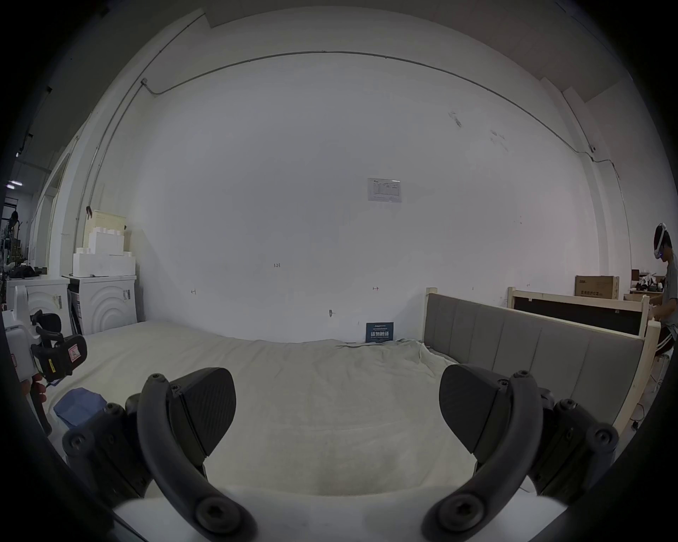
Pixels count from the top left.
From where the picture was taken, pixel (287,317) is about 1.20 meters away.
Of pixel (323,446) and pixel (404,202), the lower depth value goes to pixel (323,446).
Along the camera's viewing axis, pixel (459,323) is 0.76 meters out.
Measured from the camera, pixel (387,121) is 1.23 meters away.
